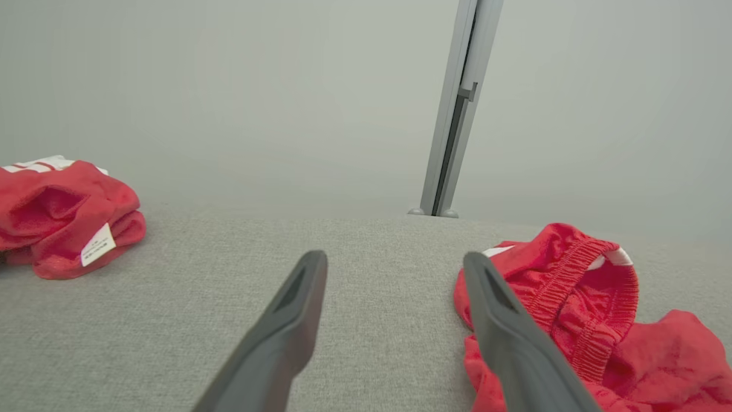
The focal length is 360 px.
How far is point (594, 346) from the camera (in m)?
0.206
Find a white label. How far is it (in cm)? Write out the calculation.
Location: (102, 243)
Opposite edges: (82, 264), (111, 234)
Size in the image = sqrt((111 - 82)^2 + (264 - 234)^2) = 42 px
Physical size: about 2.9 cm
Depth = focal length * physical size / size in the image = 360 * 2.9 / 42 = 24.9 cm
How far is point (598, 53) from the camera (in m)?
0.660
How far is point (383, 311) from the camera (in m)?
0.278
